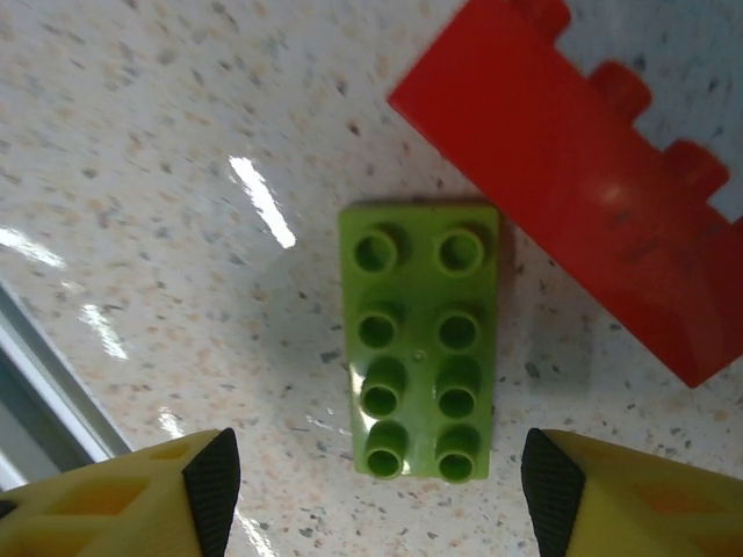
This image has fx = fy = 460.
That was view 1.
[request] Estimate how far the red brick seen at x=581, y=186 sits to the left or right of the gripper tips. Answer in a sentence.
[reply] It comes to 0.027 meters to the right.
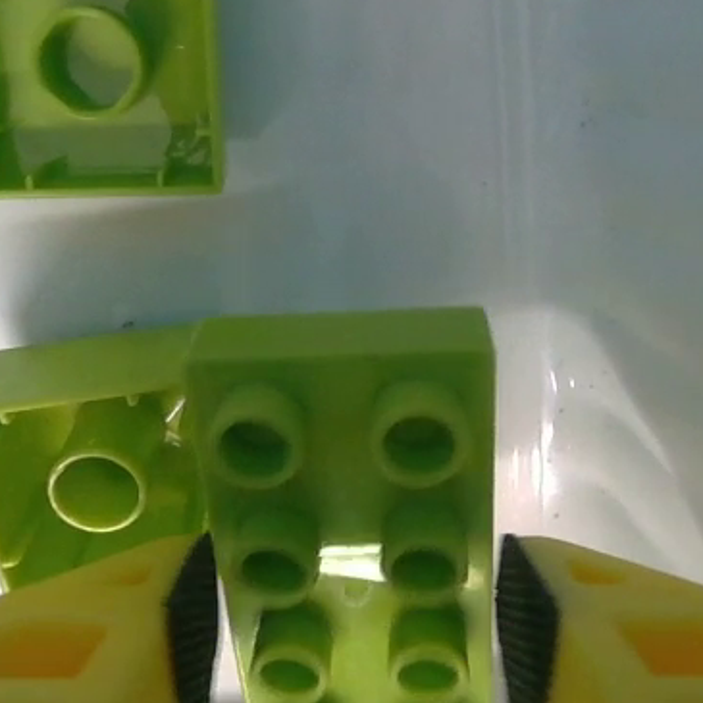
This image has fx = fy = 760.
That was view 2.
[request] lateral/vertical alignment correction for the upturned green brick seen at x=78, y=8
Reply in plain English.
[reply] 0.033 meters to the left and 0.063 meters up, then it's aligned.
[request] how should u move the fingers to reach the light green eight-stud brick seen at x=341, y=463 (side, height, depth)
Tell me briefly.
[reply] 0.002 meters to the left, 0.018 meters up and 0.001 meters back.
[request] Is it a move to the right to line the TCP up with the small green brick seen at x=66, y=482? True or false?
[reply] False.
